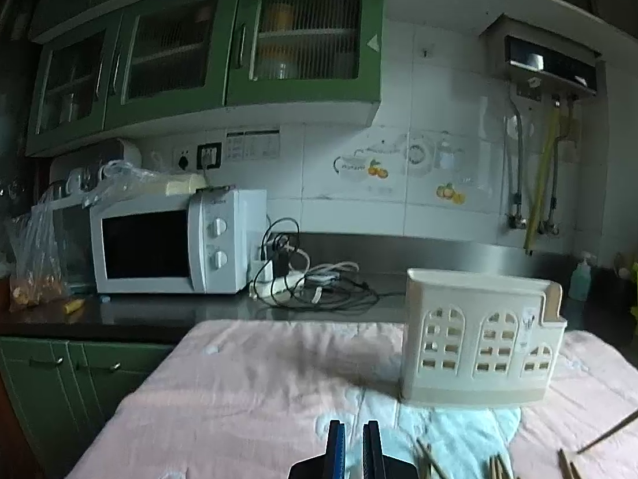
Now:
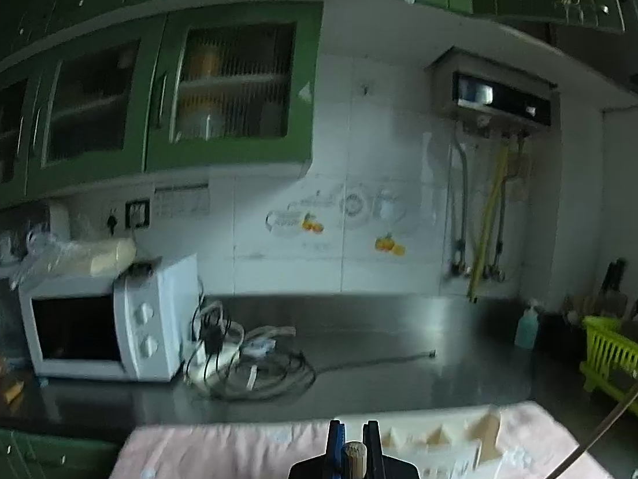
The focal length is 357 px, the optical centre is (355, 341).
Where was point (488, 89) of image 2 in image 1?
[538, 55]
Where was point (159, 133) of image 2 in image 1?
[239, 72]
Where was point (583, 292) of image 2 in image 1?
[634, 250]
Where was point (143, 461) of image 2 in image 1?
[207, 341]
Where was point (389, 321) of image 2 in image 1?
[449, 265]
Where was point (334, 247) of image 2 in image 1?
[398, 192]
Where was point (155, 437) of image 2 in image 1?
[221, 326]
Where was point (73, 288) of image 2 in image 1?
[147, 207]
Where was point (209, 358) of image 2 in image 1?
[275, 278]
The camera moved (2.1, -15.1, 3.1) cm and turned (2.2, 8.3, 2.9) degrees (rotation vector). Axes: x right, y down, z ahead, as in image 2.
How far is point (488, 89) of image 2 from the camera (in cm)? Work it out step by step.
Same point in image 1: (538, 55)
Lens distortion: too large to triangulate
Depth by eye: about 76.8 cm
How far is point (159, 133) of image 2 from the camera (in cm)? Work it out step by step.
Same point in image 1: (239, 72)
Lens distortion: too large to triangulate
Depth by eye: about 57.3 cm
